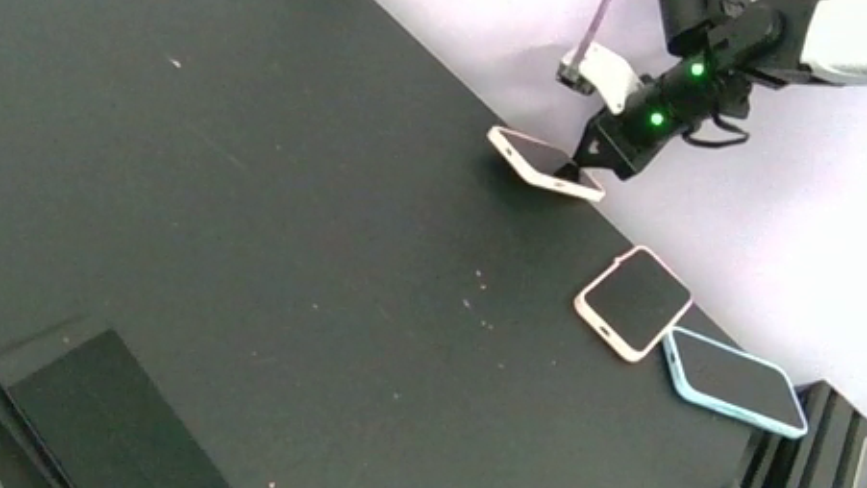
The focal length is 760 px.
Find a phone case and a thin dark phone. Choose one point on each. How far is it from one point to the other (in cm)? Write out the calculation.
Phone case: at (696, 398), depth ≈ 64.9 cm
Thin dark phone: at (147, 485), depth ≈ 39.6 cm
Difference in the image plane ≈ 40.3 cm
Depth difference = 64.9 − 39.6 = 25.3 cm
Distance = √(difference in the image plane² + depth difference²) = √(40.3² + 25.3²) = 47.6 cm
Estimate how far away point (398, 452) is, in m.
0.487
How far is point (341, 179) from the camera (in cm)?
62.7
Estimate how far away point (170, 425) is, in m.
0.423
